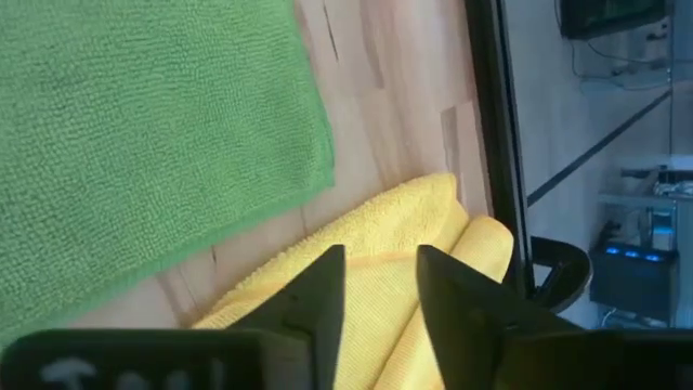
Question: What depth does the camera see point <274, 118> at?
Answer: It's roughly 0.165 meters from the lens.

Question: Between point <2, 303> and point <533, 20>, how much farther out is the latter?
Answer: by 1.797 meters

Question: Estimate the camera's range to point <606, 303>.
Answer: Approximately 2.665 meters.

Question: Is point <436, 116> set back farther from the camera than point <239, 168>? True or false?
Answer: true

Question: Is point <393, 368> out past 0.39 meters from the camera? True or false?
Answer: false

Question: What's the 3D distance point <2, 303> to point <274, 118>?
Answer: That's roughly 0.119 meters.

